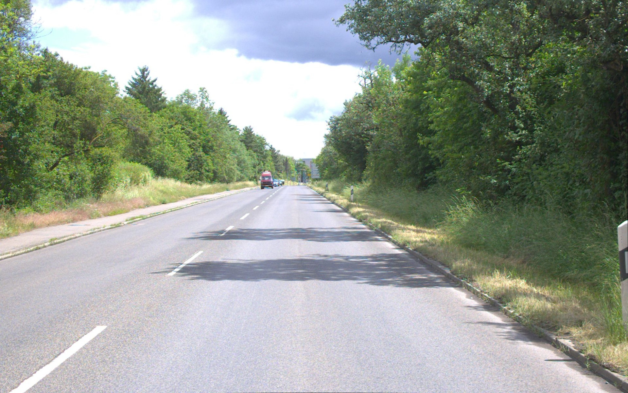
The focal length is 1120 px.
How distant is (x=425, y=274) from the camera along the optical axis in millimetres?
17732

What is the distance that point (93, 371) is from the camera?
8.72m

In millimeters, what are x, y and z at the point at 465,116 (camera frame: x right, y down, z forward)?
(5628, -2768, 40994)

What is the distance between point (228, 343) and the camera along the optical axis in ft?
33.9

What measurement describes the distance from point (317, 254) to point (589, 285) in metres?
7.29

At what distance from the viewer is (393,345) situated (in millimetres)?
10392

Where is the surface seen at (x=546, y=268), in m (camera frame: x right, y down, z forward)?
(3.71, 1.20, 17.74)

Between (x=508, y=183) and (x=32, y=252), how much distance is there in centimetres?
1250

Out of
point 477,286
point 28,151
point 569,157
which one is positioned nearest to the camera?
point 477,286

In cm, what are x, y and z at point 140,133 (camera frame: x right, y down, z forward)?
(-942, -322, 6140)

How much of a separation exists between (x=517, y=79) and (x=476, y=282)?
16.1 meters

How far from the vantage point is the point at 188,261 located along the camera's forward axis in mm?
20850

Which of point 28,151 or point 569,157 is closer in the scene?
point 569,157

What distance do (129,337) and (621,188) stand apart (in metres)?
11.2

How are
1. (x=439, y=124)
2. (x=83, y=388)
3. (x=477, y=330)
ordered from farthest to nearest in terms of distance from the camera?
1. (x=439, y=124)
2. (x=477, y=330)
3. (x=83, y=388)

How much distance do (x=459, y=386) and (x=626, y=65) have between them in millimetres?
10288

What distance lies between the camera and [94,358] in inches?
375

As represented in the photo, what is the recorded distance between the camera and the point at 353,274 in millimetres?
17787

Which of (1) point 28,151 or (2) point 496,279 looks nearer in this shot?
(2) point 496,279

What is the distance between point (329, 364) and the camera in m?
9.12

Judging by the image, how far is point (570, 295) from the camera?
14321mm

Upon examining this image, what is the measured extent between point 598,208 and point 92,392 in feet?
44.2

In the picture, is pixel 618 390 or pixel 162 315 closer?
pixel 618 390
